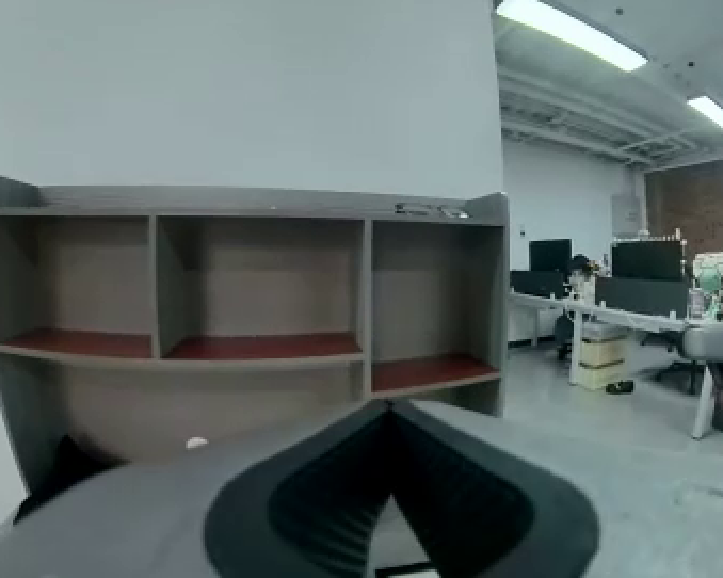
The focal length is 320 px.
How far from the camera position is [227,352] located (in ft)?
1.555

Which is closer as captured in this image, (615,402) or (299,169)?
(299,169)

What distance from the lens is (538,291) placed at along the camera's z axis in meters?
2.974

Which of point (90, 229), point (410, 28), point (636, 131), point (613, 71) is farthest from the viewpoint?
point (636, 131)

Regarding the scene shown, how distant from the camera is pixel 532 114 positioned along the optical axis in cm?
302.5

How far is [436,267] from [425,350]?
172 millimetres

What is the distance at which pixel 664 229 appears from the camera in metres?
3.575

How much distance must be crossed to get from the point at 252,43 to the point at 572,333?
350.7cm

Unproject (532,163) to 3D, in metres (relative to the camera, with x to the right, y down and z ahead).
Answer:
(2.100, -1.515, 3.433)

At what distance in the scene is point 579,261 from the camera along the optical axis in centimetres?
291.2

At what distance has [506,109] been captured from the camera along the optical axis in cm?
297.6

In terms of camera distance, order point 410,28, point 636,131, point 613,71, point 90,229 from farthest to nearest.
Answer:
point 636,131, point 613,71, point 410,28, point 90,229

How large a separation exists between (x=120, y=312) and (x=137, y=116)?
35.3 centimetres

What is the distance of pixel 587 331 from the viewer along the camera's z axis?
8.001 feet

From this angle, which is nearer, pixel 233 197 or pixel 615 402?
pixel 233 197

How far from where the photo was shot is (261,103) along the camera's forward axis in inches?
20.49

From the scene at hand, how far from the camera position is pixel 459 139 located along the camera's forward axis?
618mm

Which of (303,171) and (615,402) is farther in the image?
(615,402)

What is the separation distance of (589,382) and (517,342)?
127.7 cm

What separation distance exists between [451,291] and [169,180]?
1.898 feet

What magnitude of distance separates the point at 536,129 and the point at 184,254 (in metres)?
3.881

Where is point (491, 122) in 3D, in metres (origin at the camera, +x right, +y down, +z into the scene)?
(0.295, -0.374, 0.631)

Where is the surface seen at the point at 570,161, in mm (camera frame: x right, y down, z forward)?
(2788, -1652, 3555)
